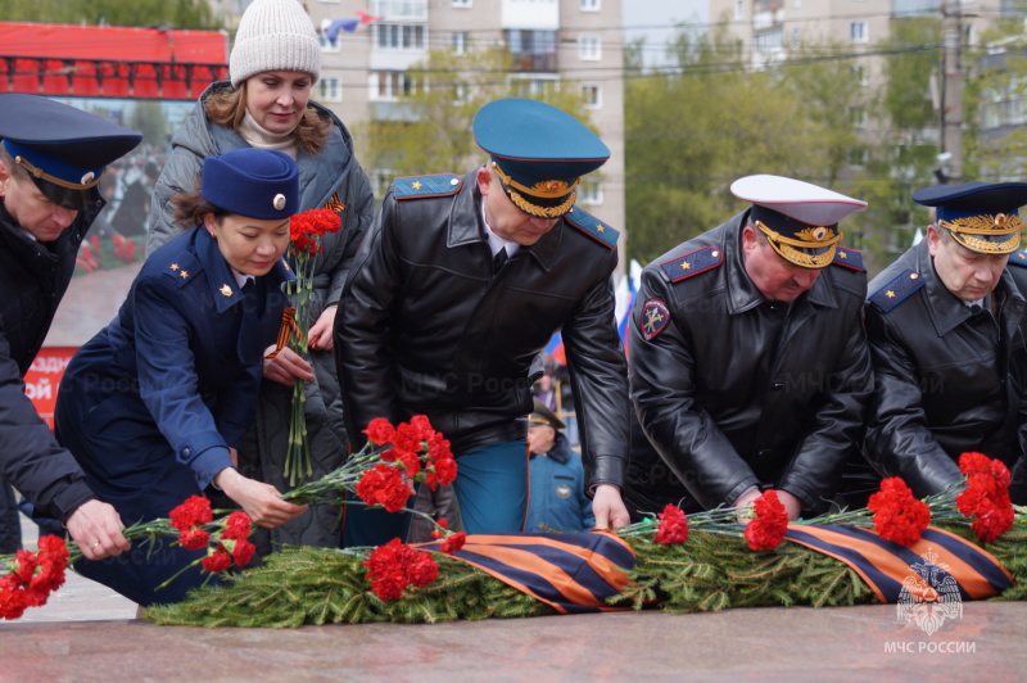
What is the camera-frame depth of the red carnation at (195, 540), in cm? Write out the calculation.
Opposite edges: (178, 538), (209, 538)
True span parallel to the image plane ≈ 8.5 cm
Apparent span = 209 − 178 = 31 px
Focal length ≈ 1400 px
Distance = focal length × true span ÷ apparent span = 1400 × 8.5 ÷ 31 = 383.9 cm
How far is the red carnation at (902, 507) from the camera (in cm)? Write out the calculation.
Opposite edges: (874, 493), (919, 540)
True span parallel to the image plane ≈ 20.7 cm
Apparent span = √((919 − 874)² + (540 − 493)²) = 65 px
Distance = focal length × true span ÷ apparent span = 1400 × 20.7 ÷ 65 = 445.8 cm
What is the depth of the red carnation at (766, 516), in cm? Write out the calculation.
Opposite edges: (774, 490), (754, 550)
True span parallel to the image plane ≈ 19.3 cm
Apparent span = √((774 − 754)² + (550 − 490)²) = 63 px
Distance = focal length × true span ÷ apparent span = 1400 × 19.3 ÷ 63 = 428.9 cm
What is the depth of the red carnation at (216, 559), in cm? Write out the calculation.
Opposite edges: (200, 561), (232, 561)
True span parallel to the image plane ≈ 8.8 cm
Apparent span = 232 − 200 = 32 px
Distance = focal length × true span ÷ apparent span = 1400 × 8.8 ÷ 32 = 385.0 cm
